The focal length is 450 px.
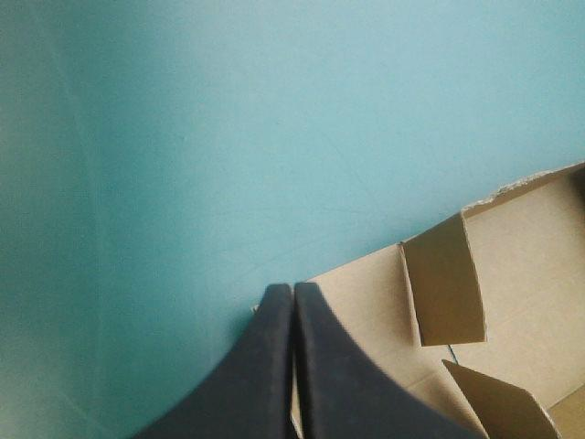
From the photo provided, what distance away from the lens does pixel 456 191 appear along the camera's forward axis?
1.435 feet

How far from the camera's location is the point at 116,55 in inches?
15.96

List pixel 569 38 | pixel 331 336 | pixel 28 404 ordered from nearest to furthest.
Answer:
pixel 331 336, pixel 28 404, pixel 569 38

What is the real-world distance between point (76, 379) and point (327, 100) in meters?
0.31

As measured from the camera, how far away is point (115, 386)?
0.32 metres

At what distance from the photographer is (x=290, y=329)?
96mm

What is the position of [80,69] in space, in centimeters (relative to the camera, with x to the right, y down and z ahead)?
(-17.9, -11.1, 39.4)

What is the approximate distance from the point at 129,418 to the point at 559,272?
386mm

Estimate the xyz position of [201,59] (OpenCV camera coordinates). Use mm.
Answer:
(-81, -128, 422)

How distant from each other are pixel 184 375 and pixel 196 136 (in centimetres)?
19.5

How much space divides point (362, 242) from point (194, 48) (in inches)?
9.38

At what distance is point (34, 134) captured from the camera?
1.207ft

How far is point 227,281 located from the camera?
1.192 ft

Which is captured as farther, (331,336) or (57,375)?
(57,375)

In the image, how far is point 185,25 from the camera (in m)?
0.43

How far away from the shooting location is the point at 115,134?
1.253 feet

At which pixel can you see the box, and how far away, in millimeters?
(531, 238), 424 millimeters
